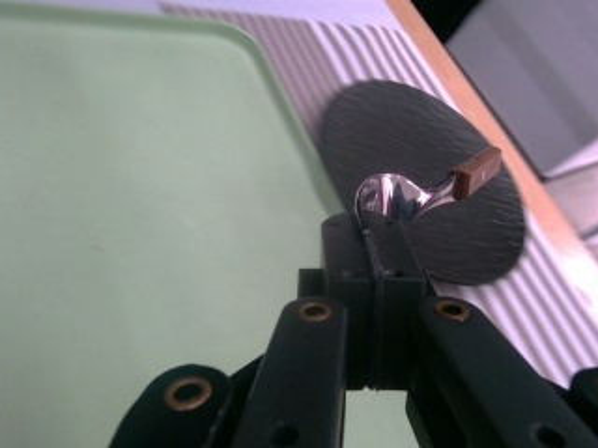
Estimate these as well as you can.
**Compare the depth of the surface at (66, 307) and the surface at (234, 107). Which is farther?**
surface at (234, 107)

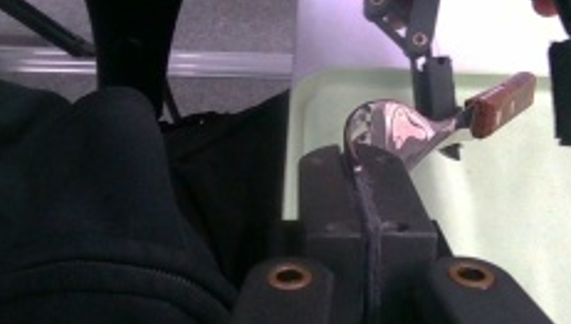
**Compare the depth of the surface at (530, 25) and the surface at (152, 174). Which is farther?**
surface at (530, 25)

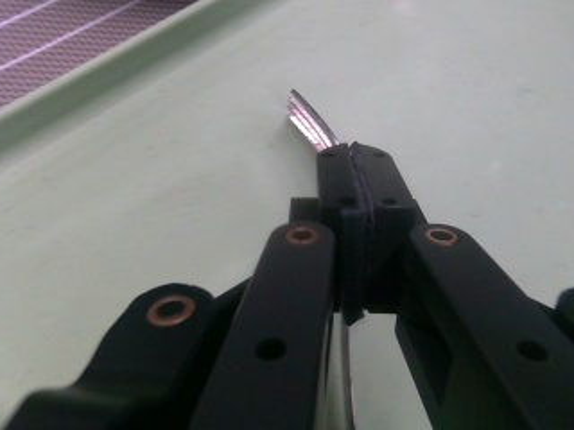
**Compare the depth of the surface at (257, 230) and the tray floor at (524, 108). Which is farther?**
tray floor at (524, 108)

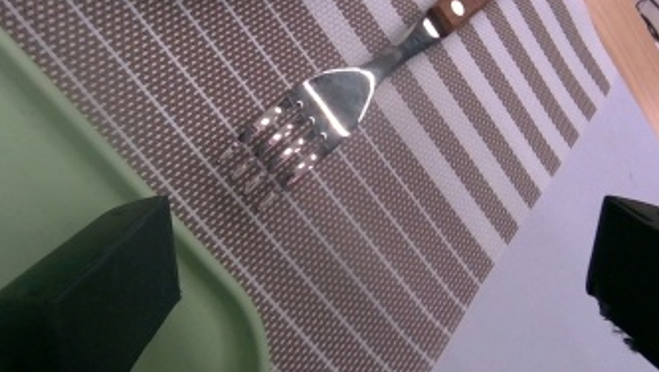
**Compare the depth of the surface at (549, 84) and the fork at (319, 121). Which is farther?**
surface at (549, 84)

